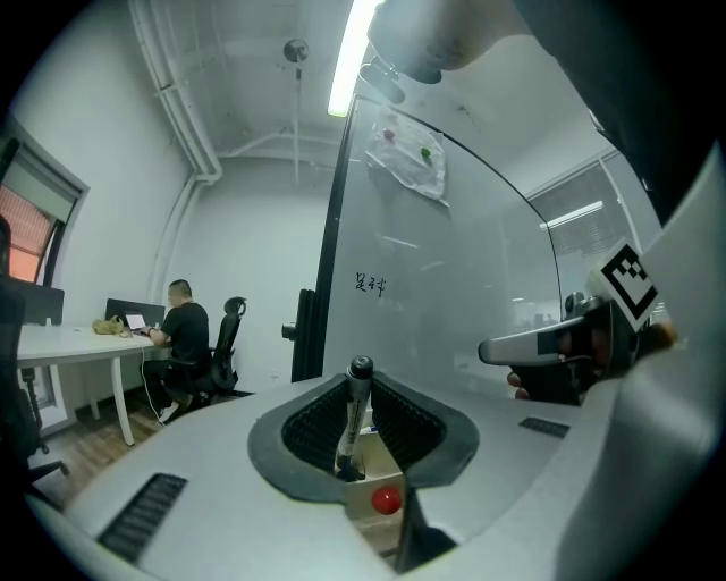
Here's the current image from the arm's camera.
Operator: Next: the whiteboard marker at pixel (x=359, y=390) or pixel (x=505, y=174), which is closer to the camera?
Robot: The whiteboard marker at pixel (x=359, y=390).
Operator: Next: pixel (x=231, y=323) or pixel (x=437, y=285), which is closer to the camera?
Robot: Pixel (x=437, y=285).
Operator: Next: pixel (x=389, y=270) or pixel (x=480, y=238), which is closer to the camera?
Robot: Pixel (x=389, y=270).
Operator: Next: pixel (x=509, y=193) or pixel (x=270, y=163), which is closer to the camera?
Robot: Pixel (x=509, y=193).
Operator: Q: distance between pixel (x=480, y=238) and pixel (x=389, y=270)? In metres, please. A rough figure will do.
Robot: 0.28 m.
